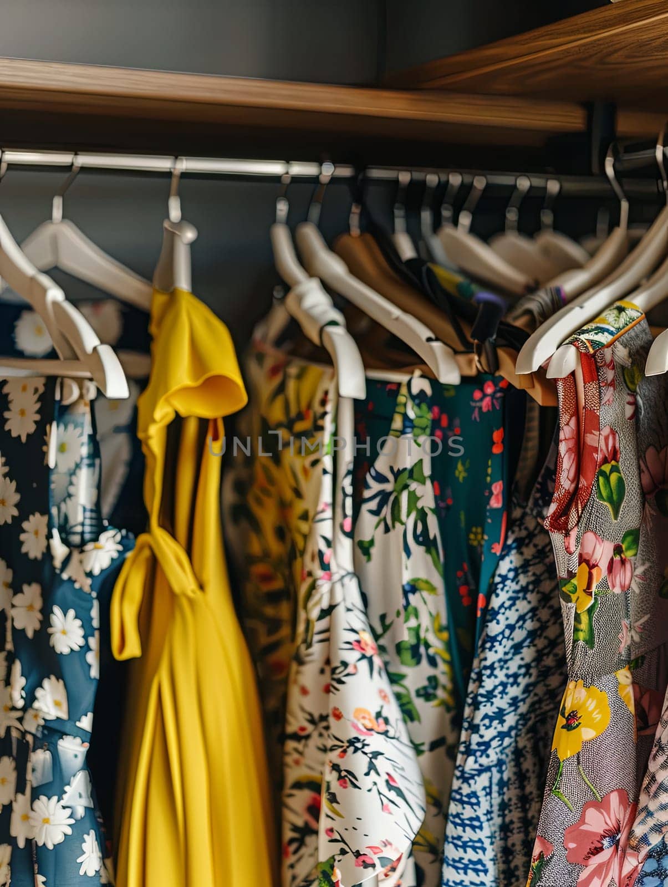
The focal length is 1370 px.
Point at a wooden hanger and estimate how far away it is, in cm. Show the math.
Position in the image: (312, 309)
Edges: (282, 179), (355, 397)
Size in the image = sqrt((355 - 282)^2 + (397 - 179)^2) = 230 px
Real size ≈ 19.8 cm
Distance from the camera = focal length * real size / size in the image = 1370 * 19.8 / 230 = 117.9 cm
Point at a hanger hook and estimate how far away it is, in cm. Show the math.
Position in the image: (616, 184)
Edges: (608, 147), (625, 226)
Size in the image = sqrt((625 - 608)^2 + (226 - 147)^2) = 81 px
Real size ≈ 7.6 cm
Distance from the camera = focal length * real size / size in the image = 1370 * 7.6 / 81 = 128.5 cm
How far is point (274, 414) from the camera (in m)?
1.23
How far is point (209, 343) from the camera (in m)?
1.13
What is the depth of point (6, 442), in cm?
118.2
